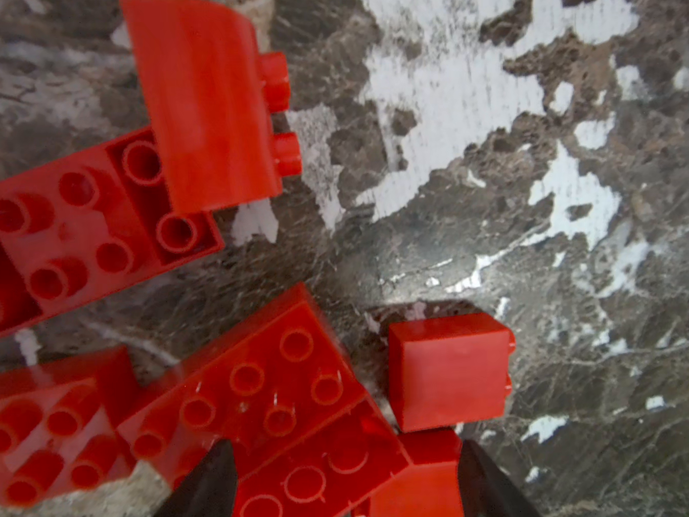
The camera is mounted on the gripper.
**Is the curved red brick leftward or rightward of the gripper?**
left

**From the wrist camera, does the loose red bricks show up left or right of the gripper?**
left

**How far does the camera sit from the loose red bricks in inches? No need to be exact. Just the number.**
4

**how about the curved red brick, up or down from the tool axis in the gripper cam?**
up

